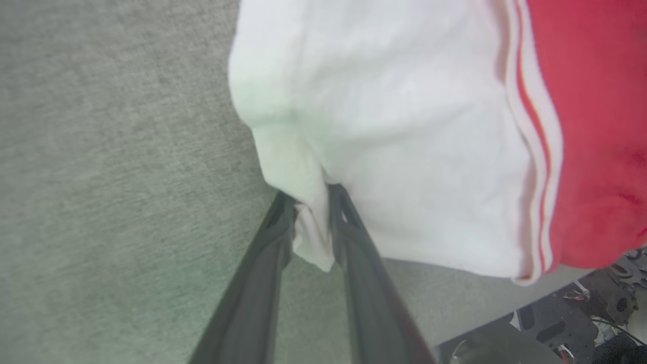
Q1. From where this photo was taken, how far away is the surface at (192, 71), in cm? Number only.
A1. 7.9

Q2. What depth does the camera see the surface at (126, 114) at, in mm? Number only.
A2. 79

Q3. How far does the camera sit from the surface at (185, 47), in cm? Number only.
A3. 7.7

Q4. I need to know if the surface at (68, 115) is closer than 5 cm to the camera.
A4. No.

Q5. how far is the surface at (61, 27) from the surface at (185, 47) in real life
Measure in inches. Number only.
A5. 1.5

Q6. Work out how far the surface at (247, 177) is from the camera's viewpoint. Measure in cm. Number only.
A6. 8.9

